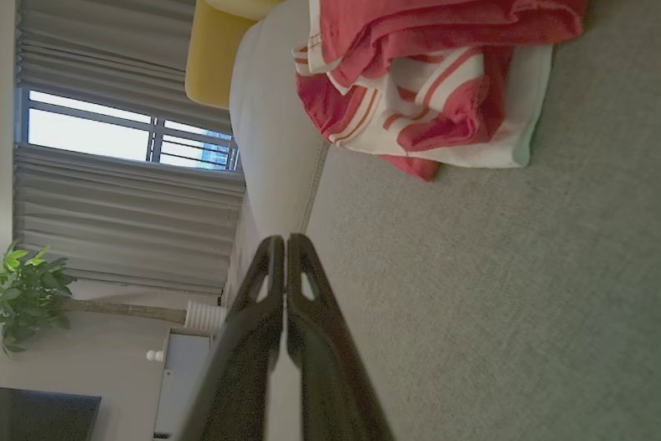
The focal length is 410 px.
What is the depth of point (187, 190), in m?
3.869
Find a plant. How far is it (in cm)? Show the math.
Location: (25, 292)
Edges: (19, 351), (29, 259)
Size in pixels = √((29 − 19)² + (351 − 259)²) = 93 px
True size ≈ 70.7 cm
Depth = focal length × true size ÷ size in pixels = 410 × 70.7 ÷ 93 = 311.7 cm
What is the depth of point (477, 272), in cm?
17.0
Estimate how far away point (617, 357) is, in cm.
11.5
